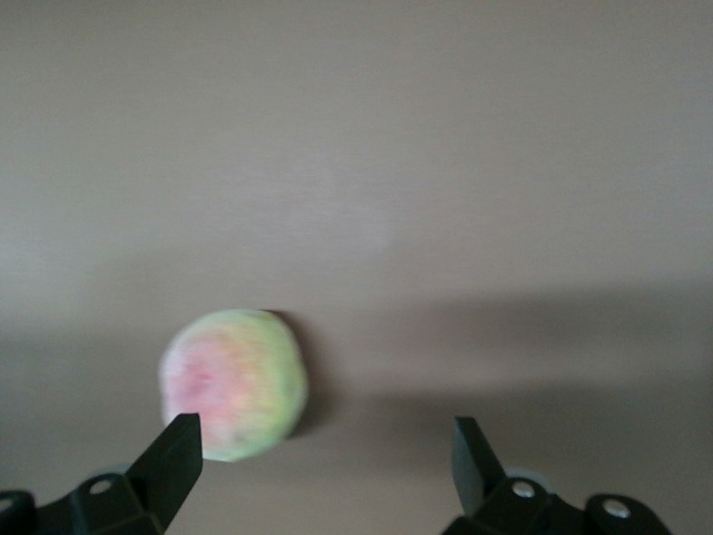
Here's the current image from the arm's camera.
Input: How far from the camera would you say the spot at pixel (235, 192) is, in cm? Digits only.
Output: 27.1
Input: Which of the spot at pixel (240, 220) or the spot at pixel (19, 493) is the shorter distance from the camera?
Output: spot at pixel (19, 493)
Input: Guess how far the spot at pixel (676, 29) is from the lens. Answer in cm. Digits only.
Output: 22.4
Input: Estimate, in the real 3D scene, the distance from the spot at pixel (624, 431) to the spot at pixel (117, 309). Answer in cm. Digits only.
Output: 31.7
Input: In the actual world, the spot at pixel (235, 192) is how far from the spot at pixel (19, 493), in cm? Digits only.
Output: 19.7
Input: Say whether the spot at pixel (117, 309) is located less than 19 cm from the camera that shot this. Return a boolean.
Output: False
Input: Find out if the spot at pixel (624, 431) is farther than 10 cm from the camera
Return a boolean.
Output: True
